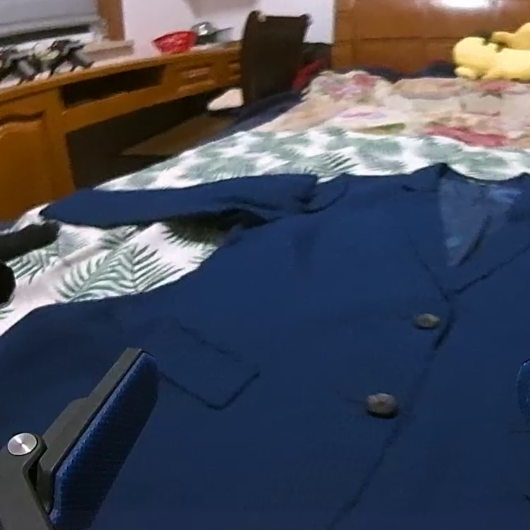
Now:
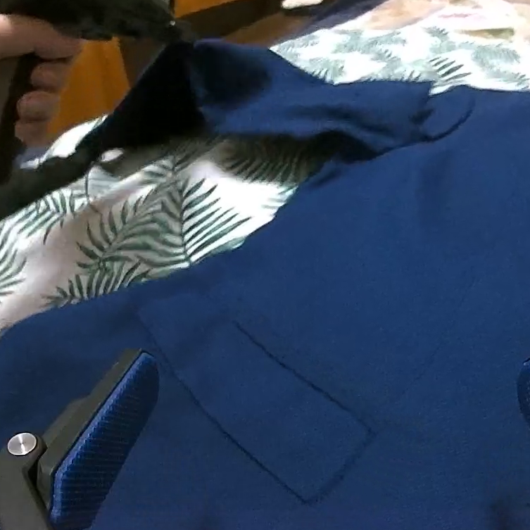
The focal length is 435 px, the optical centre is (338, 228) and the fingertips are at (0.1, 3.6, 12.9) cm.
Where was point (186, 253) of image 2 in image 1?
[138, 290]
